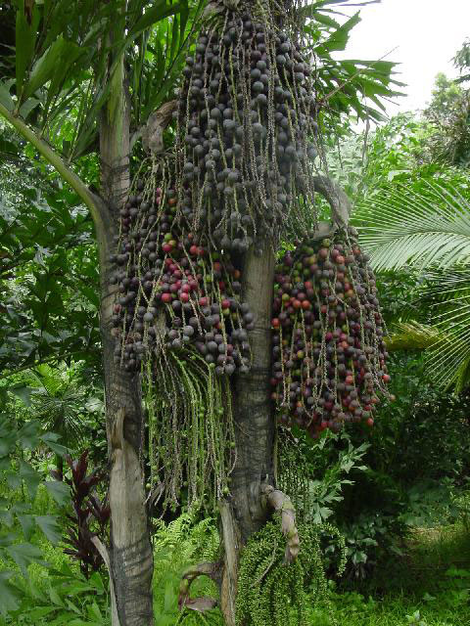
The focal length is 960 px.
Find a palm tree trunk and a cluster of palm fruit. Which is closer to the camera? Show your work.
Palm tree trunk: at (250, 428), depth ≈ 319.2 cm
Cluster of palm fruit: at (244, 132), depth ≈ 289.4 cm
Depths: 289.4 < 319.2
Closer: cluster of palm fruit
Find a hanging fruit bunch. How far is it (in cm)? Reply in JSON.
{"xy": [326, 335], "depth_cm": 307.2}
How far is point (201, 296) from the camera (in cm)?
298.0
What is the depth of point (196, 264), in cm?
302.4
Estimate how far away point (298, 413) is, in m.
3.070
